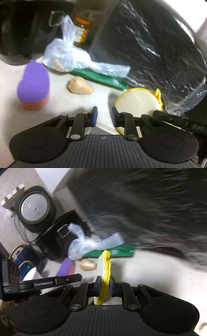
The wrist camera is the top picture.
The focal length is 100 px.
Looking through the camera, the pale countertop at (58, 103) is about 6.8 inches away.
The z-distance from the camera to the point at (25, 121) is 4.5 inches.
The depth at the flat green packet at (101, 77) is 10.1 inches.
The pale countertop at (58, 103) and the orange lid at (83, 21) sit about 10.9 inches from each other.
